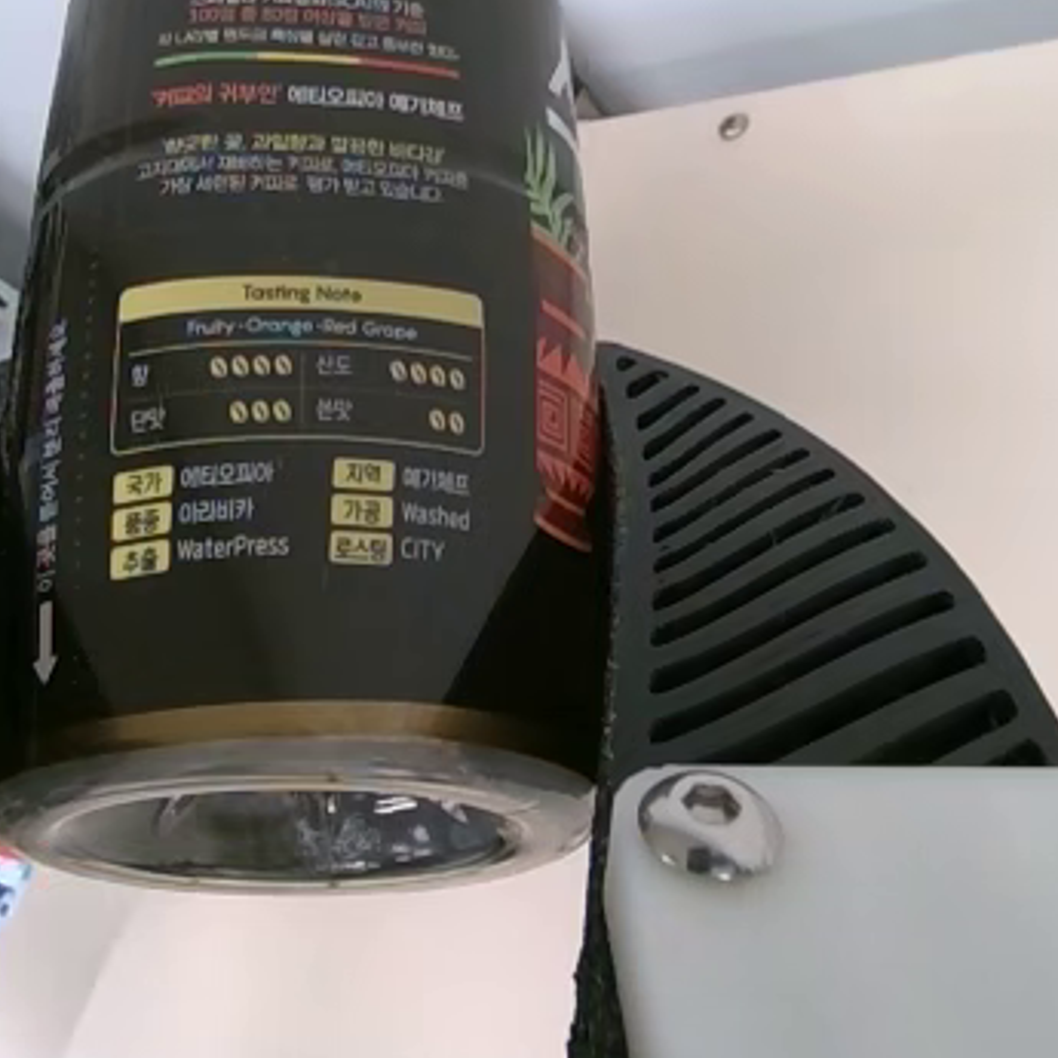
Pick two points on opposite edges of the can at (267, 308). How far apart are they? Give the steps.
Actual size ≈ 5.1 cm
Edge pixels: (23, 296), (589, 325)
Size in the image = √((589 − 23)² + (325 − 296)²) = 567 px
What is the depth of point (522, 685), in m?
0.094
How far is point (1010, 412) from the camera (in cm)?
38.8
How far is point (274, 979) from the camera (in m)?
0.465
